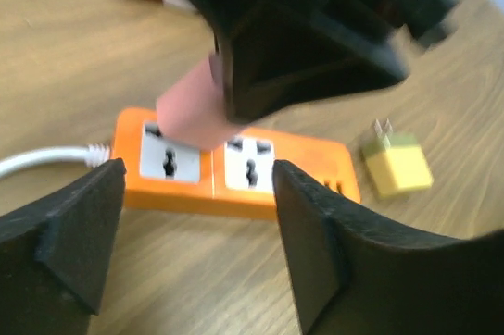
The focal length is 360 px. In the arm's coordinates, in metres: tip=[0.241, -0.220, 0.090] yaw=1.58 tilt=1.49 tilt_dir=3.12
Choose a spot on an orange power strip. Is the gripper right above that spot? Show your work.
Orange power strip: at (225, 181)
Spot straight below the gripper: (198, 166)
Offset right in the picture ≈ 0.031 m
Offset up in the picture ≈ 0.019 m (as if seen from straight overhead; perspective puts the point's pixel below the landing spot)
Picture right, in the arm's axes = (cos(yaw), sin(yaw)) = (cos(1.58), sin(1.58)) = (-0.009, 1.000)
Picture up, in the arm's axes = (-sin(yaw), cos(yaw)) = (-1.000, -0.009)
Move = offset right · picture right + offset up · picture up = 0.031 · (-0.009, 1.000) + 0.019 · (-1.000, -0.009) = (-0.019, 0.031) m
New position = tip + move = (0.241, -0.220) + (-0.019, 0.031) = (0.222, -0.189) m
Distance to move = √((-0.019)² + 0.031²) = 0.036 m
Lined up (within 0.02 m)? 0.036 ≥ 0.02, so no
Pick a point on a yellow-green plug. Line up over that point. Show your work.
Yellow-green plug: at (396, 163)
Spot straight below the gripper: (198, 166)
Offset right in the picture ≈ 0.173 m
Offset up in the picture ≈ 0.058 m
Picture right, in the arm's axes = (cos(yaw), sin(yaw)) = (cos(1.58), sin(1.58)) = (-0.009, 1.000)
Picture up, in the arm's axes = (-sin(yaw), cos(yaw)) = (-1.000, -0.009)
Move = offset right · picture right + offset up · picture up = 0.173 · (-0.009, 1.000) + 0.058 · (-1.000, -0.009) = (-0.060, 0.172) m
New position = tip + move = (0.241, -0.220) + (-0.060, 0.172) = (0.181, -0.048) m
Distance to move = √((-0.060)² + 0.172²) = 0.182 m
Lined up before the move (within 0.02 m)? 0.182 ≥ 0.02, so no
